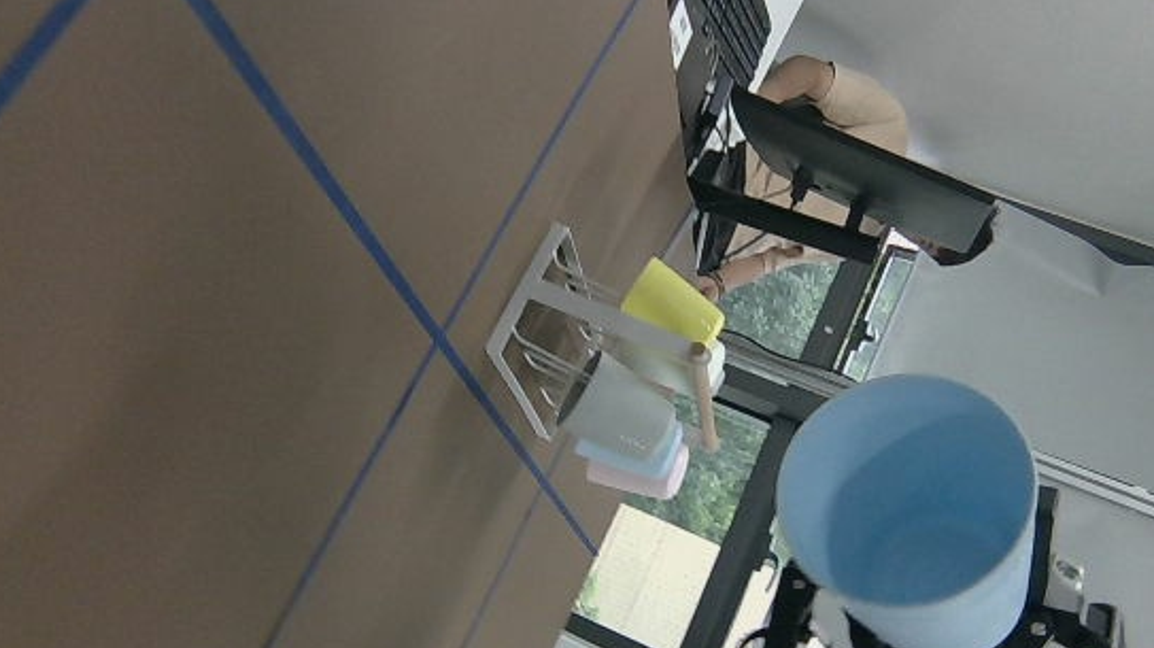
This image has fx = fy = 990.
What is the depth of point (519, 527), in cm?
108.4
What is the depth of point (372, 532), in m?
0.75
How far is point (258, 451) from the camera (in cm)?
57.6
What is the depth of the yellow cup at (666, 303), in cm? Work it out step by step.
Real span ≈ 8.2 cm
Opposite edges: (636, 282), (714, 337)
Apparent span = √((714 − 636)² + (337 − 282)²) = 95 px
Depth = focal length × real span ÷ apparent span = 990 × 8.2 ÷ 95 = 85.5 cm
